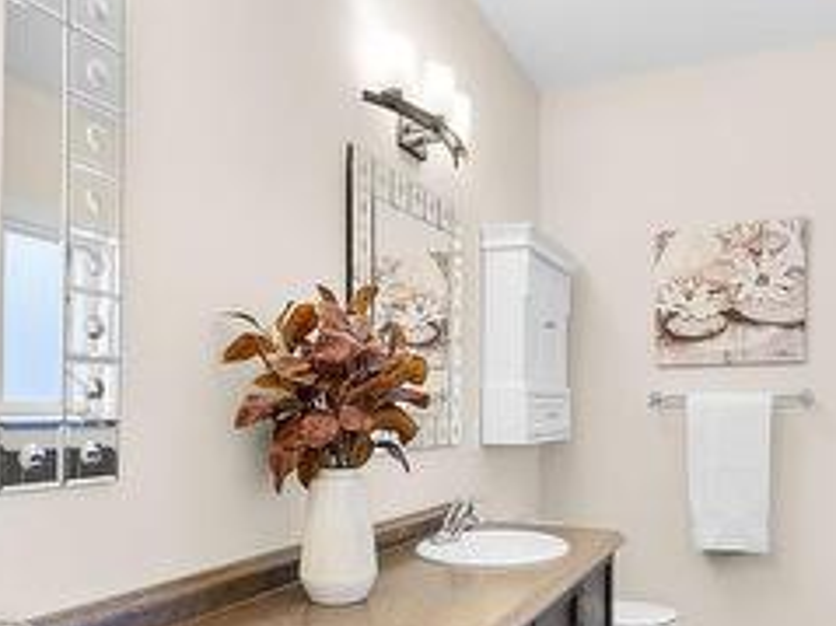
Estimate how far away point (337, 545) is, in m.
1.534
